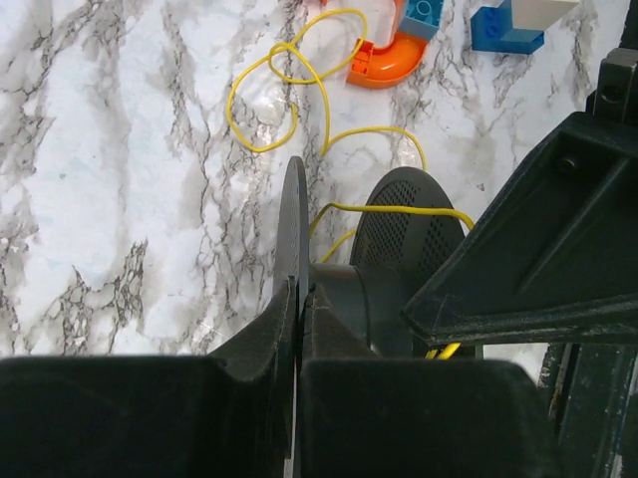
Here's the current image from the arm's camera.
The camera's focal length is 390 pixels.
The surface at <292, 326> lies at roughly 4 inches from the camera.
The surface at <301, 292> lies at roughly 5 inches from the camera.
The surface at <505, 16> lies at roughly 14 inches from the camera.
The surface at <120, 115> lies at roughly 12 inches from the camera.
